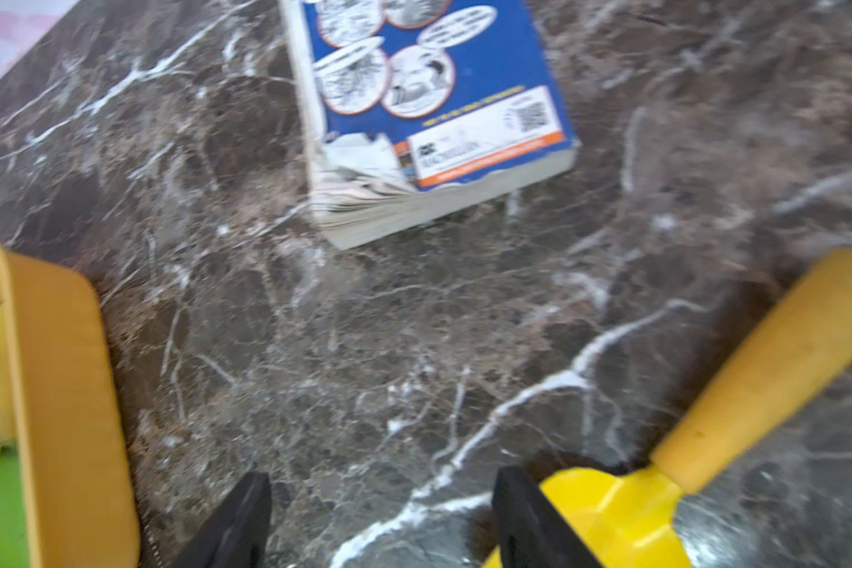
If something is placed just right of the handle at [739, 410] in the picture, is it on the side of the handle that faces the blue book? Answer: no
Which side of the handle is the blue book not on, left or right? Answer: right
Sorting by position in the frame with the highest in the image listed first, which of the handle or the blue book comes first? Answer: the blue book
In the camera image, with column numbers increasing leftward, does the yellow shovel have a smaller or larger column number than the gripper? Answer: smaller
